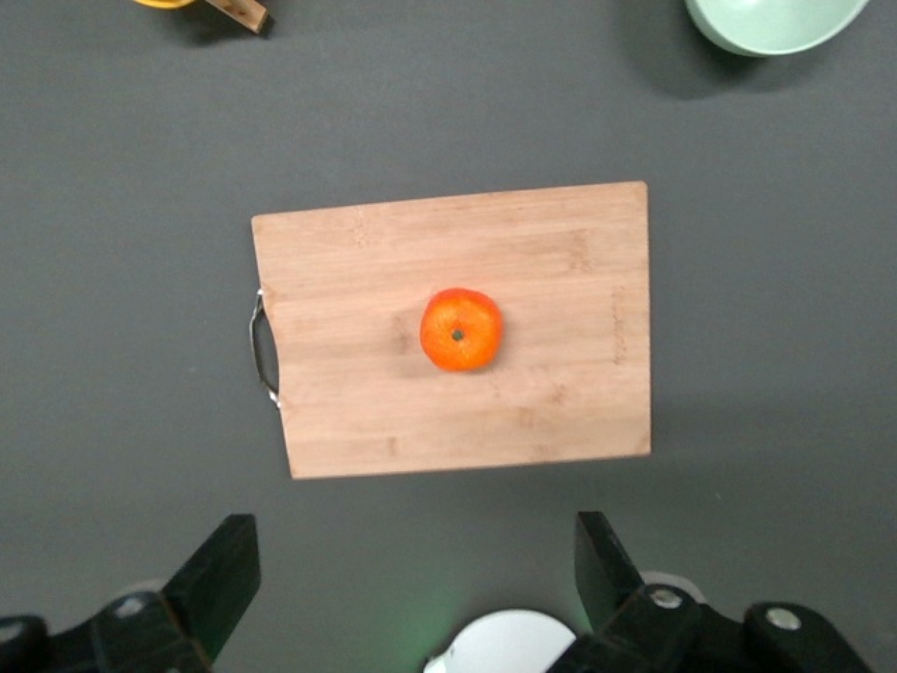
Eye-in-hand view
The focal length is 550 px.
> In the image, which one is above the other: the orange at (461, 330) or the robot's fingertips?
the orange at (461, 330)
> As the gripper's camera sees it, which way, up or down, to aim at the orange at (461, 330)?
up
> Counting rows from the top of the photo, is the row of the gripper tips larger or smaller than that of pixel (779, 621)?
smaller
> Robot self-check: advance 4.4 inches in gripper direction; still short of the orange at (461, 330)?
yes
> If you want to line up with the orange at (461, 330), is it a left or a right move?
right
